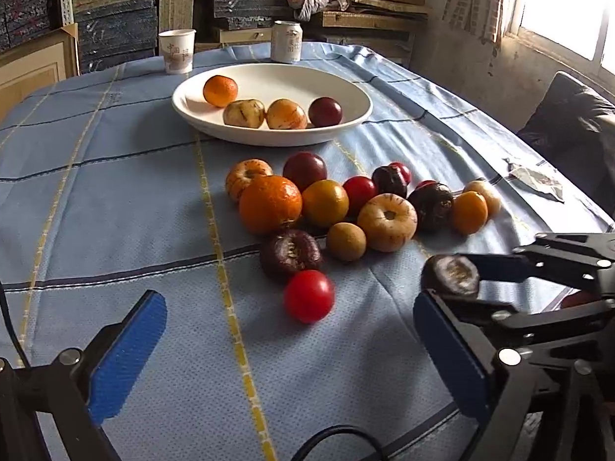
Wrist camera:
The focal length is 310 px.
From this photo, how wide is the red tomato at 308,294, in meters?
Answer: Probably around 0.03 m.
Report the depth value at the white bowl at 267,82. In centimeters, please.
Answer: Around 45 cm.
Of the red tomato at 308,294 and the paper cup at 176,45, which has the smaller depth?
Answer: The red tomato is closer.
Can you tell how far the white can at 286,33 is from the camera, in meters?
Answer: 0.55 m from the camera.
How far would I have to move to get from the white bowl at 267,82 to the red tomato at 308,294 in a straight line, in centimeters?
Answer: Around 38 cm, point to point.
